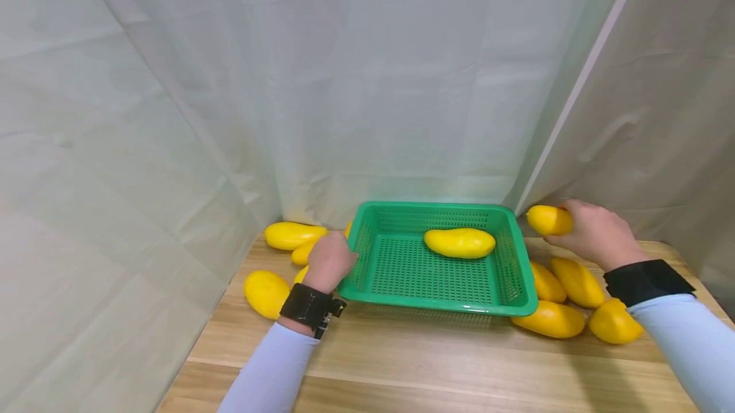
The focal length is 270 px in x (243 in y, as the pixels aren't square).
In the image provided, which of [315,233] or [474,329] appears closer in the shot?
[474,329]

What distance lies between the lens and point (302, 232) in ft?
2.316

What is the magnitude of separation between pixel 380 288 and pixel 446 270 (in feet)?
0.513

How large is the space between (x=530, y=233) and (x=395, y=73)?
1.708ft

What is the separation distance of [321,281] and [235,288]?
341 millimetres

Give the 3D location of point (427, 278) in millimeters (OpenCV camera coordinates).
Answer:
(108, 175, 600)

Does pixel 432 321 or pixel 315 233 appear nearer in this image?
pixel 432 321

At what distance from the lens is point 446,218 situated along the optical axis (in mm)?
636

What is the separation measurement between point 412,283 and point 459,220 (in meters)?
0.193

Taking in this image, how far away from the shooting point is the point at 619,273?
0.362m

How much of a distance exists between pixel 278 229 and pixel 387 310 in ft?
1.135

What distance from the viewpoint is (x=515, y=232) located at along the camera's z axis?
54.8 cm

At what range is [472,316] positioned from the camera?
54.0 cm

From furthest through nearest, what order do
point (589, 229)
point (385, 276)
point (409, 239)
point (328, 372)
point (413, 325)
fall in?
point (409, 239)
point (385, 276)
point (413, 325)
point (328, 372)
point (589, 229)

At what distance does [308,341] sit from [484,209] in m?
0.458

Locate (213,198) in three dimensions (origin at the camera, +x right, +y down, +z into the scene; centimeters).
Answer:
(-34.3, -2.1, 56.1)

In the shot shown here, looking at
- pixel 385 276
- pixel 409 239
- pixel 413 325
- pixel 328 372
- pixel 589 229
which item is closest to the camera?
pixel 589 229

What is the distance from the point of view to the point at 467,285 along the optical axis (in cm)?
58.1

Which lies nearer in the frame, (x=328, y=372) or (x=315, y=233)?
(x=328, y=372)

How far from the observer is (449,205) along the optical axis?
2.040 ft

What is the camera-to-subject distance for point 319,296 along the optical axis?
1.287 feet

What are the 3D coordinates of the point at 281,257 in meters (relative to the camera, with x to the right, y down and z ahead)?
(-0.250, 0.145, 0.695)

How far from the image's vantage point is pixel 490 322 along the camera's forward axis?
0.528 metres
